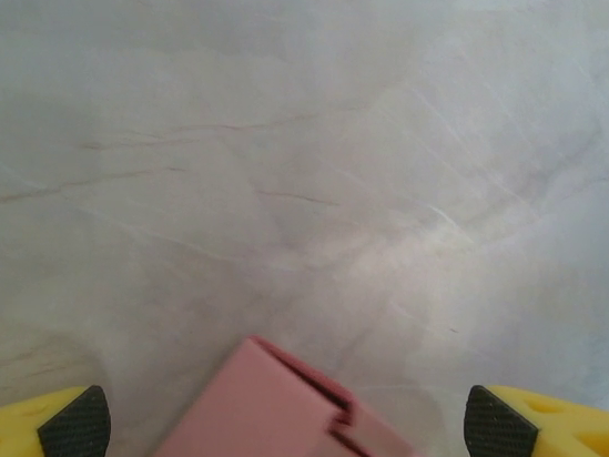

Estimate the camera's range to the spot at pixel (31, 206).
The depth of the spot at pixel (31, 206) is 8.1 centimeters.
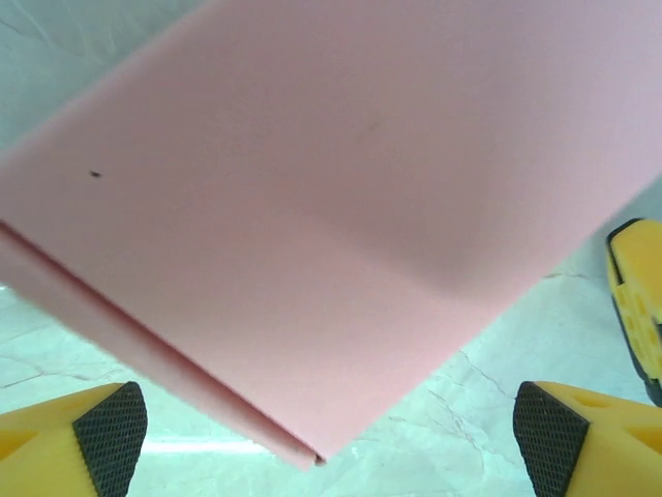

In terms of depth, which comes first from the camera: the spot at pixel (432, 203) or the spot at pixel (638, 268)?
In this photo, of the spot at pixel (432, 203) and the spot at pixel (638, 268), the one closer to the camera is the spot at pixel (432, 203).
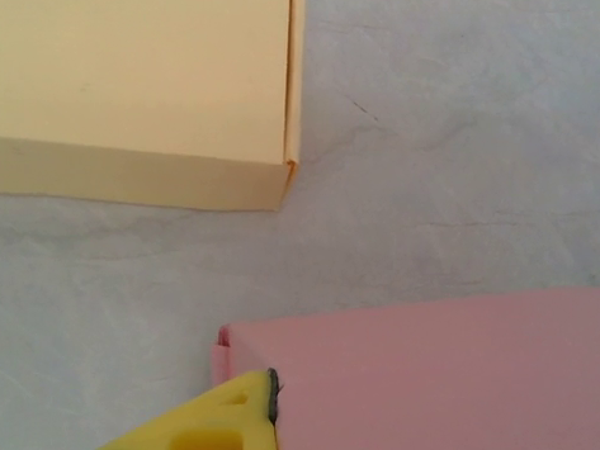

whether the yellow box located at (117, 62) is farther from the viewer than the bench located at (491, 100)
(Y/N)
N
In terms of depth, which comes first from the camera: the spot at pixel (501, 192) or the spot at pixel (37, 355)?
Comparing how far the spot at pixel (501, 192) and the spot at pixel (37, 355) are from the camera, the nearer is the spot at pixel (37, 355).
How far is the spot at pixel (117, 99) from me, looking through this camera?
In this image, the depth of the spot at pixel (117, 99) is roughly 20.6 centimeters.
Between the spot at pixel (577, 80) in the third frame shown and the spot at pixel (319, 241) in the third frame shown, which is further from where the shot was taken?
Of the spot at pixel (319, 241) in the third frame shown and the spot at pixel (577, 80) in the third frame shown, the one sitting further away is the spot at pixel (577, 80) in the third frame shown.
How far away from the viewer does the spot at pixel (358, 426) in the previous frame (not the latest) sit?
The depth of the spot at pixel (358, 426) in the previous frame (not the latest) is 11.6 centimeters.
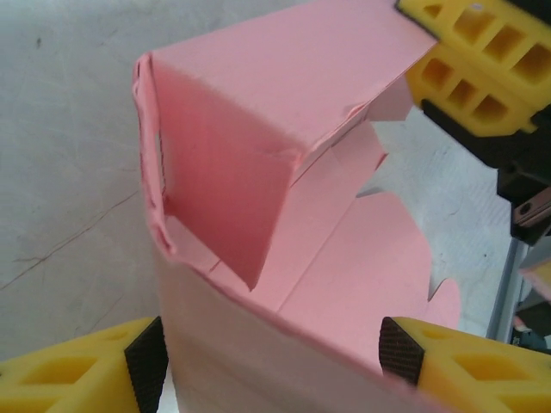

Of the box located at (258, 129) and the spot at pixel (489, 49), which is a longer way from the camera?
Of the box located at (258, 129) and the spot at pixel (489, 49), the camera is farther from the spot at pixel (489, 49).
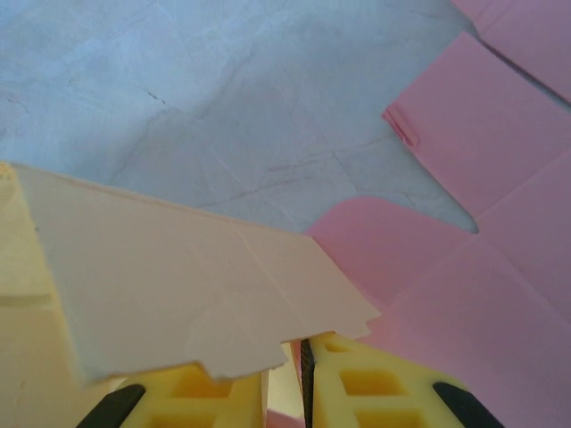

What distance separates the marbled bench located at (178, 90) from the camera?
The scene depth at the marbled bench located at (178, 90) is 18.2 centimeters.
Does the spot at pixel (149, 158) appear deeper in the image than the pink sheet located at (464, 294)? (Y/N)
Y
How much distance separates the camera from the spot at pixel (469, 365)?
The picture puts the spot at pixel (469, 365) at a depth of 10.3 centimeters.
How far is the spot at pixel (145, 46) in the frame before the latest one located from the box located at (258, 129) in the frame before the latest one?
Measured in 3D, the distance from the spot at pixel (145, 46) in the frame before the latest one to the box located at (258, 129) in the frame before the latest one is 12.9 centimeters.
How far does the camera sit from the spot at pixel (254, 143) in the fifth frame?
The camera sees the spot at pixel (254, 143) in the fifth frame at a depth of 15.3 centimeters.
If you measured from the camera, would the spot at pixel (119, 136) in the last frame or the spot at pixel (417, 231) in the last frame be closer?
In the comparison between the spot at pixel (119, 136) in the last frame and the spot at pixel (417, 231) in the last frame, the closer to the camera is the spot at pixel (417, 231) in the last frame.
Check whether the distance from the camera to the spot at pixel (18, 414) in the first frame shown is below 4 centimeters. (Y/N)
N
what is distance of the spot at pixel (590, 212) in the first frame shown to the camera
The distance between the lens and the spot at pixel (590, 212) in the first frame shown is 19.7 centimeters.
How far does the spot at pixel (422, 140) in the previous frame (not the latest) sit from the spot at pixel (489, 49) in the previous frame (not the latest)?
In the real scene, the spot at pixel (489, 49) in the previous frame (not the latest) and the spot at pixel (422, 140) in the previous frame (not the latest) are separated by 25.1 centimeters, point to point.
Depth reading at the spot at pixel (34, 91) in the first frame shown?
Measured from the camera, the spot at pixel (34, 91) in the first frame shown is 7.8 centimeters away.
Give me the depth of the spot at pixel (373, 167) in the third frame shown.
The distance between the camera and the spot at pixel (373, 167) in the third frame shown comes out to 26.7 centimeters.
